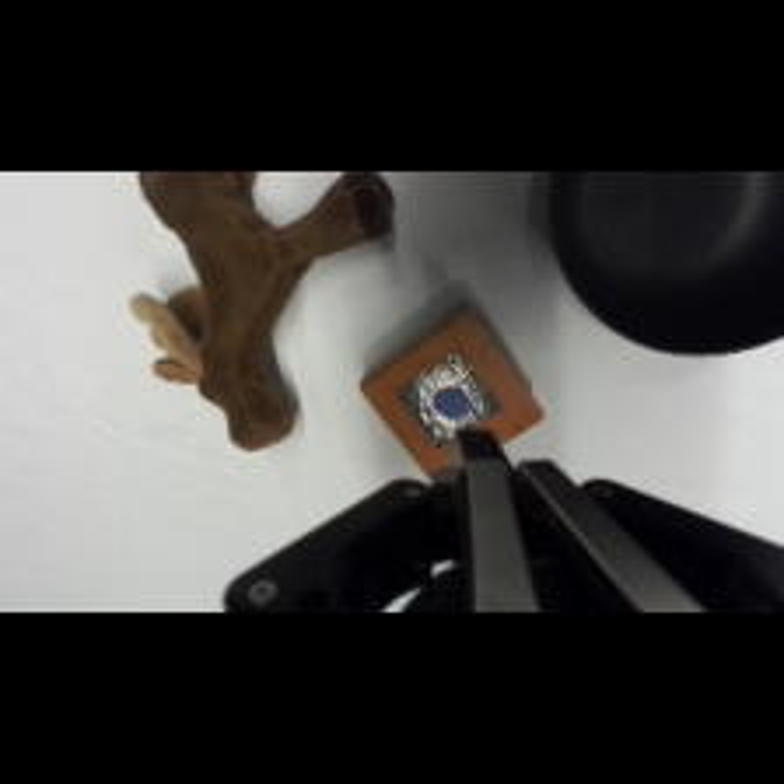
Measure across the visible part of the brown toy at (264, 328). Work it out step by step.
True size ≈ 13.9 cm
Opposite edges: (264, 222), (264, 446)
Size in the image = 446 - 222 = 224 px
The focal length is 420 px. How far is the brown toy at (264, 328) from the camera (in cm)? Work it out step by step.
Depth = focal length · true size / size in the image = 420 · 13.9 / 224 = 26.1 cm
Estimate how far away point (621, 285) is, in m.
0.282
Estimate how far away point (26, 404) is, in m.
0.341
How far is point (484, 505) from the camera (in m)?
0.099
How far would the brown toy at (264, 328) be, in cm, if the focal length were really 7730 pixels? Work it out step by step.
Depth = focal length · true size / size in the image = 7730 · 13.9 / 224 = 479.7 cm
